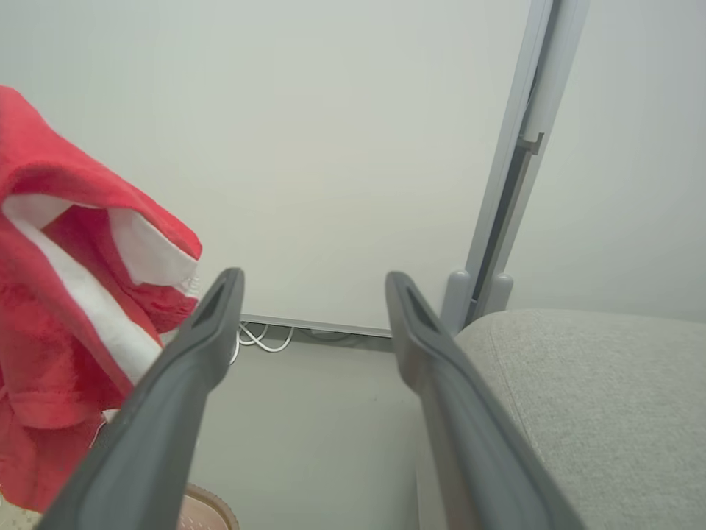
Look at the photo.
- camera-to-grey seat @ (623,411) distance (cm): 28.9
- lens-to-red clothing @ (20,347) distance (cm): 13.0
- measured depth of the floor @ (306,428) (cm): 66.0
- point (329,500) vs the basket @ (207,509) closest: basket @ (207,509)
